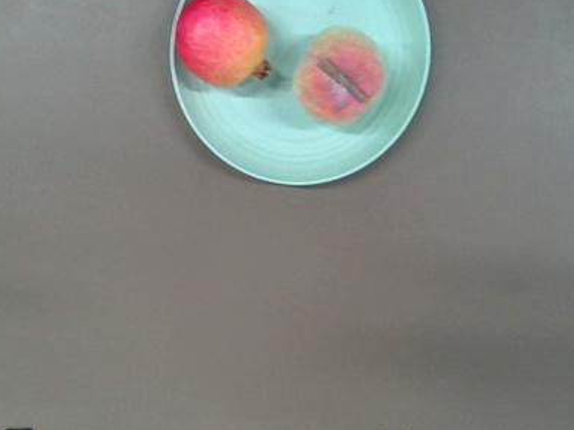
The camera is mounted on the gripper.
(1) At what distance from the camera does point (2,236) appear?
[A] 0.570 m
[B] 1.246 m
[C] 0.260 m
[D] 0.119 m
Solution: A
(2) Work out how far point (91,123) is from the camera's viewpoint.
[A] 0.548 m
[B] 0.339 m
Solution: A
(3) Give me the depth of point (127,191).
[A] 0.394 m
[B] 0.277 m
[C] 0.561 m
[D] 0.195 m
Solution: C
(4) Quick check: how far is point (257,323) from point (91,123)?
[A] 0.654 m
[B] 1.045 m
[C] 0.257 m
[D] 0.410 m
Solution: C
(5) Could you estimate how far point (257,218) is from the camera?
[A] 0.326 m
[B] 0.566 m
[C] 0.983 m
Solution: B
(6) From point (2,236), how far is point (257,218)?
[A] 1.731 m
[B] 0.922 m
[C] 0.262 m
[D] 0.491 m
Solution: C
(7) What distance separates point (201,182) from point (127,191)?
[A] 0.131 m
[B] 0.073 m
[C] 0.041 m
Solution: B
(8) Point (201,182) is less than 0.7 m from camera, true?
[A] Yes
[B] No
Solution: A
